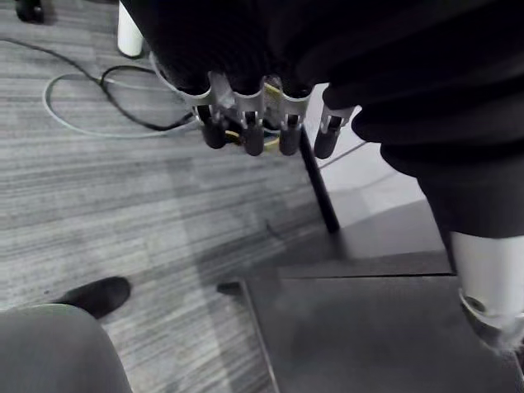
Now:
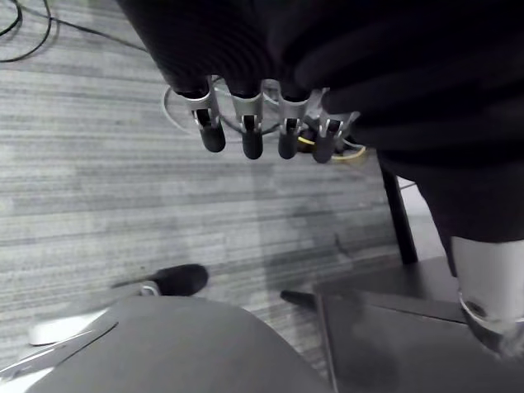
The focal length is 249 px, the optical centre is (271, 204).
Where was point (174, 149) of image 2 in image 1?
[67, 153]
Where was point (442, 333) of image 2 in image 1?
[332, 290]
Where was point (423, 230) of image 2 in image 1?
[342, 204]
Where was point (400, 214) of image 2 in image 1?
[322, 192]
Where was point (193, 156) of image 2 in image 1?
[93, 158]
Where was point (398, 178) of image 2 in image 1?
[316, 159]
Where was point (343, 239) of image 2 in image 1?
[273, 224]
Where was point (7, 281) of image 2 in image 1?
out of view
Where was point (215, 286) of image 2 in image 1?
[141, 296]
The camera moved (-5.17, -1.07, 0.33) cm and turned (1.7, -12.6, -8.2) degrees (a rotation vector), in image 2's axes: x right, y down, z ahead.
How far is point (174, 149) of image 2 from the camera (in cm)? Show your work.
Match in image 1: (67, 153)
Lens distortion: small
Corrected for the turn = (67, 153) rotated by (-1.7, 12.6, 8.2) degrees = (154, 146)
Parallax in x = 154 - 174 = -20 px
Pixels from centre = 154 - 271 = -117 px
Depth = (focal length * move right - pixels from centre * move ahead) / parallax = (249 * (-5.17) - (-117) * 0.33) / (-20) = (-1287.33 - (-38.61)) / (-20) = -1248.72 / (-20) = 62.4 cm
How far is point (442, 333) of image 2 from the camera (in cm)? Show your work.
Match in image 1: (332, 290)
Lens distortion: small
Corrected for the turn = (332, 290) rotated by (-1.7, 12.6, 8.2) degrees = (380, 318)
Parallax in x = 380 - 442 = -62 px
Pixels from centre = 380 - 271 = 109 px
Depth = (focal length * move right - pixels from centre * move ahead) / parallax = (249 * (-5.17) - 109 * 0.33) / (-62) = (-1287.33 - 35.97) / (-62) = -1323.3 / (-62) = 21.3 cm
